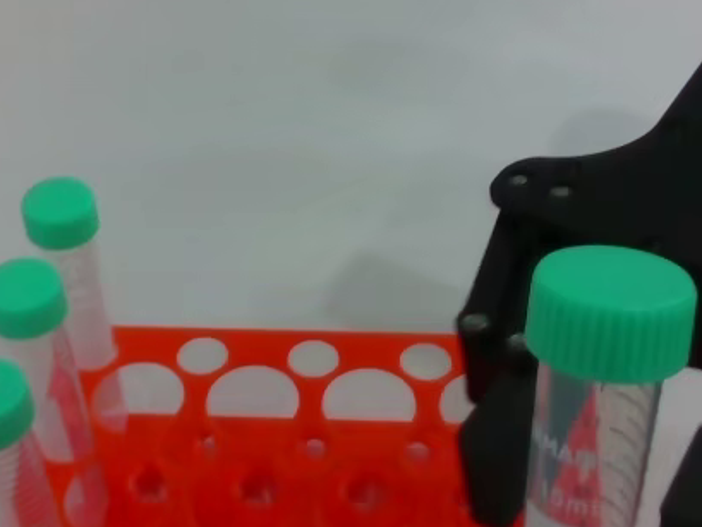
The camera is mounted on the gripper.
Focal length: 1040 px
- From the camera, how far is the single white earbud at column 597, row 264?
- This image doesn't seem to have a single white earbud in it.
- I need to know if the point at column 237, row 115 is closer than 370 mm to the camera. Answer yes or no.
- No
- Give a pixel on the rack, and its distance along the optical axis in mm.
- column 369, row 352, 345 mm
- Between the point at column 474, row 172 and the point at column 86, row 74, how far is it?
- About 221 mm
